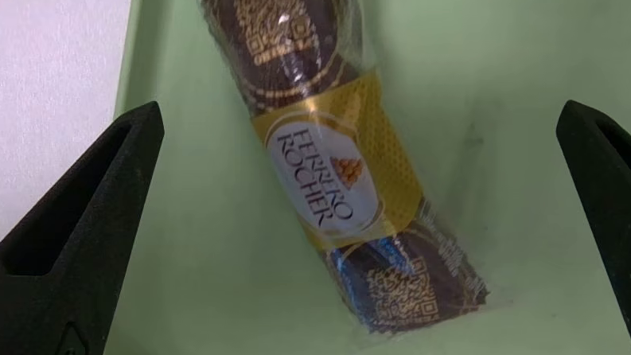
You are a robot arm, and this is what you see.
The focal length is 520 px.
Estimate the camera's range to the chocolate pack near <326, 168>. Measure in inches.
Looks like 5.2 inches.
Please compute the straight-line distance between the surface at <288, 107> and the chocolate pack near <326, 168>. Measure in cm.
~1.8 centimetres
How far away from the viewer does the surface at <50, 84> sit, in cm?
It's roughly 16.7 centimetres from the lens.
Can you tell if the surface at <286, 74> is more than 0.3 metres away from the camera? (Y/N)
N
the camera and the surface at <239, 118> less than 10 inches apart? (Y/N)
Y
